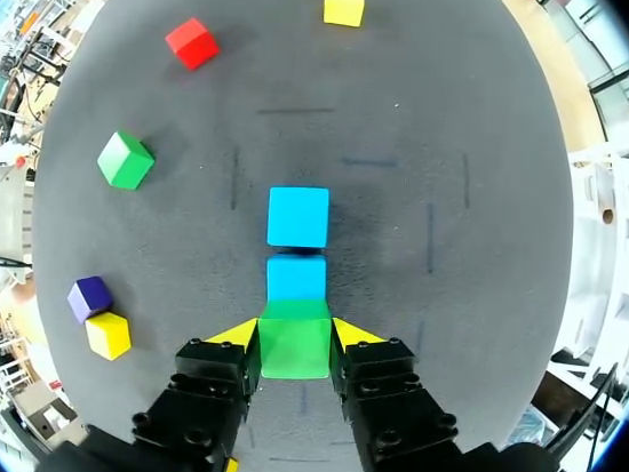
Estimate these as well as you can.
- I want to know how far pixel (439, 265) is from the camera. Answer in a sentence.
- I'd say 148 millimetres.
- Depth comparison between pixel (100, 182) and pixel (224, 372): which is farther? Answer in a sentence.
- My answer is pixel (100, 182).
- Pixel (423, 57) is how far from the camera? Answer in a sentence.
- It's roughly 142 millimetres from the lens.
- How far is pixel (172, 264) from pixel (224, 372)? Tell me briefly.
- 115 millimetres
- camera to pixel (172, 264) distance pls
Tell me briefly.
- 151 millimetres from the camera.
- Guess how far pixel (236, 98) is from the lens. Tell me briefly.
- Approximately 147 millimetres.
